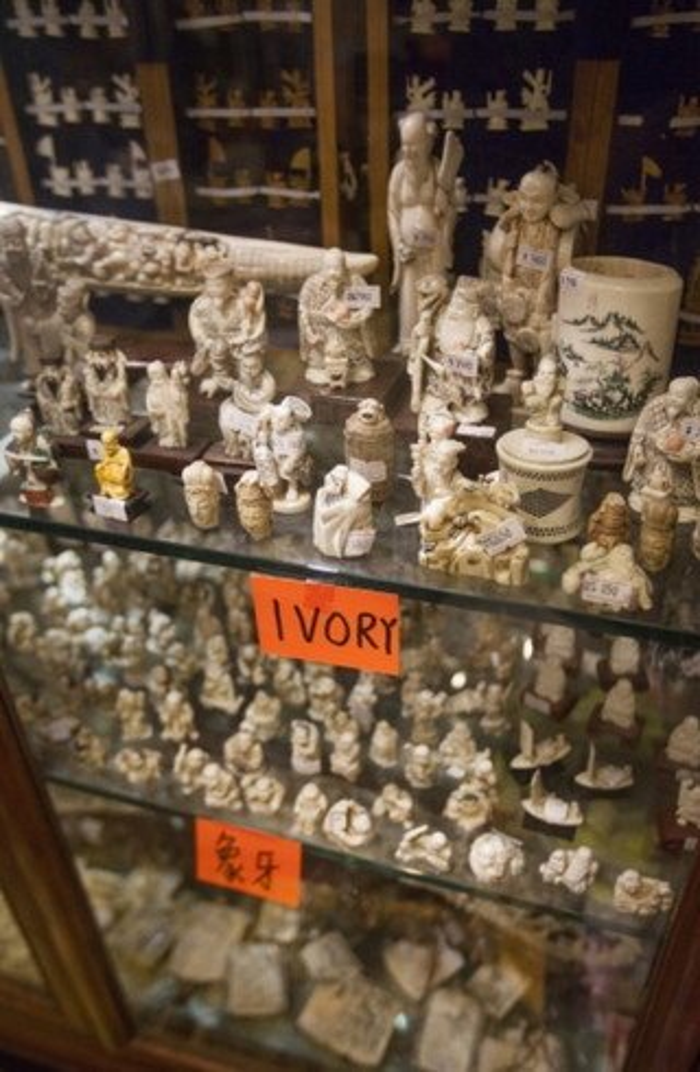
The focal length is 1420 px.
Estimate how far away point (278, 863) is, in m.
1.324
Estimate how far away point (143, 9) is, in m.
1.240
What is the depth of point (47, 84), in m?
1.311
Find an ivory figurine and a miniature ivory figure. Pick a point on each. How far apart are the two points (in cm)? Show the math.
Ivory figurine: at (335, 327), depth ~ 118.7 cm
Miniature ivory figure: at (421, 213), depth ~ 116.8 cm
Gap across the image ~ 11.5 cm
Depth gap = 118.7 - 116.8 = 1.9 cm
Distance = sqrt(gap across the image**2 + depth gap**2) = sqrt(11.5**2 + 1.9**2) = 11.7 cm
